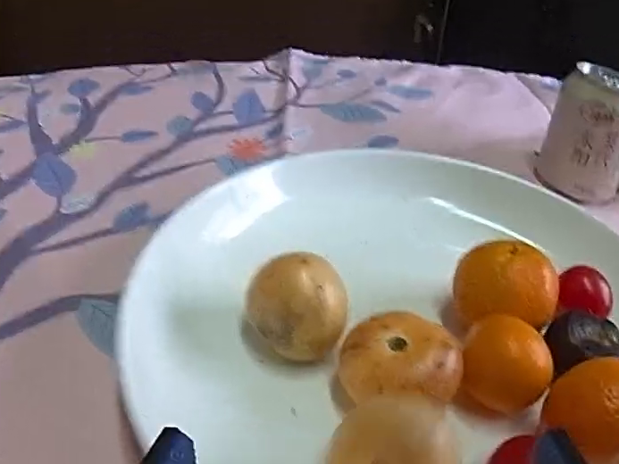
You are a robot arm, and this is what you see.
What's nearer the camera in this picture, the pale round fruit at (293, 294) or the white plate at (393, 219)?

The pale round fruit.

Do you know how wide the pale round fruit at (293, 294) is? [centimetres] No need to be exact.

4 centimetres.

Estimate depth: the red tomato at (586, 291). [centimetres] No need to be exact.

24 centimetres.

